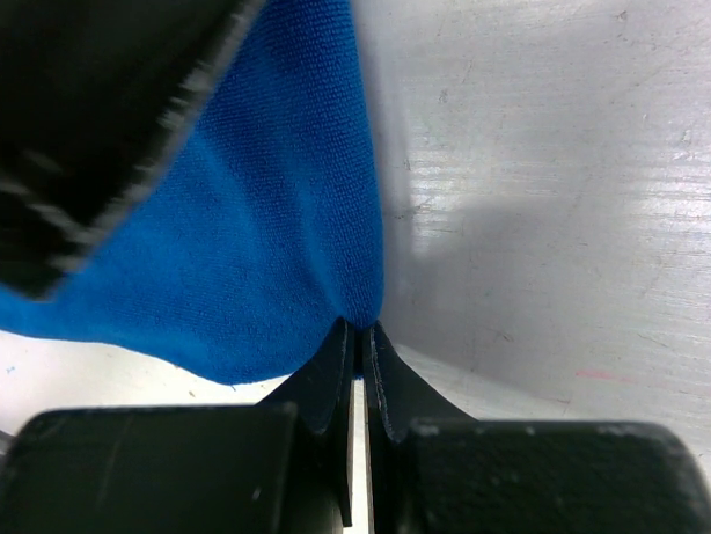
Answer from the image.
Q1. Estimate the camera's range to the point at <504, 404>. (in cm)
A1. 14.4 centimetres

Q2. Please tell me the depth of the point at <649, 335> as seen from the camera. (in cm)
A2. 11.5 centimetres

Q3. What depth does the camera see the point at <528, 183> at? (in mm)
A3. 114 millimetres

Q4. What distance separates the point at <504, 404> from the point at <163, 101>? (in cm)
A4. 12.8 centimetres

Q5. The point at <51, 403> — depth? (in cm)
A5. 31.1 centimetres

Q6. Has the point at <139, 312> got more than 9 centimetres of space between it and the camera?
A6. Yes

